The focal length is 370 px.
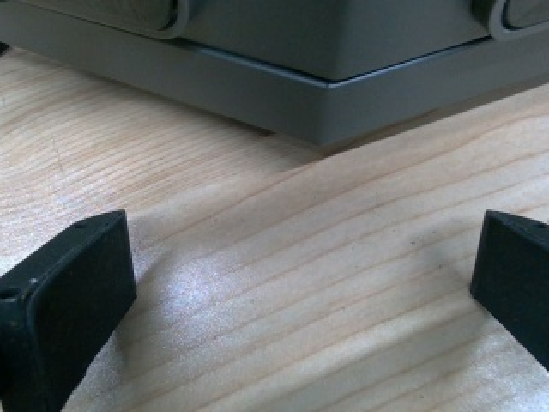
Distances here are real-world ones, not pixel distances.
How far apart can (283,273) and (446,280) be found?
0.059 metres

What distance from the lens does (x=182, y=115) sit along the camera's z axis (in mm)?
157

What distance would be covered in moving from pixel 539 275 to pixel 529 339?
0.015 m

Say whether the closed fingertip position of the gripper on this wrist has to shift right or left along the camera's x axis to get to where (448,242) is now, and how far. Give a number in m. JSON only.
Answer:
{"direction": "right", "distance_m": 0.058}

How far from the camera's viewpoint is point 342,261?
131 mm

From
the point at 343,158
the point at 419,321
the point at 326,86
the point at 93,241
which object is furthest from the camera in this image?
the point at 343,158

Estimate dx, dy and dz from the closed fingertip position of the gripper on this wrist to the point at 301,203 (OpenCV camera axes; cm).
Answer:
(0.3, -0.9, 2.9)

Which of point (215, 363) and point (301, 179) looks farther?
point (301, 179)

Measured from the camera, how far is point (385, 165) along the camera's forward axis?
153mm

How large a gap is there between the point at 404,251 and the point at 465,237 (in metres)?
0.025

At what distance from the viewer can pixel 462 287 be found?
135 millimetres

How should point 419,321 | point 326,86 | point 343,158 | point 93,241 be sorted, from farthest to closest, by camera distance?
point 343,158 > point 419,321 > point 326,86 > point 93,241

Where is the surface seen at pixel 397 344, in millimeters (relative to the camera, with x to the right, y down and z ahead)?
(38, 42, 115)

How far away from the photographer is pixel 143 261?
4.88 inches

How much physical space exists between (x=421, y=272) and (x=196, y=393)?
8.5cm

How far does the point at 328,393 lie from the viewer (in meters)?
0.106

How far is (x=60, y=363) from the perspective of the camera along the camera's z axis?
0.063m

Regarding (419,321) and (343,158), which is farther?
(343,158)

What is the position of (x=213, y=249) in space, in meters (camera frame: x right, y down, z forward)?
(-0.021, 0.015, 0.127)

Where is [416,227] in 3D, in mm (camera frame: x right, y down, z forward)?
(53, 8, 141)

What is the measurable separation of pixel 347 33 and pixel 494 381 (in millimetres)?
110

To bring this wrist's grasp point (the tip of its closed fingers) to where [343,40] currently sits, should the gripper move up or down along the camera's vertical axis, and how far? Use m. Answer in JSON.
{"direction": "up", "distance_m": 0.045}

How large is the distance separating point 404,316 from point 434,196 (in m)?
0.051

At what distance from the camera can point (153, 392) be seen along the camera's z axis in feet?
0.346

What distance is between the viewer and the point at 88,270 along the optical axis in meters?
0.071

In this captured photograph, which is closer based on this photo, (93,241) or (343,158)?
(93,241)

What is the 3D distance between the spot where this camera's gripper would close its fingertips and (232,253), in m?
0.028
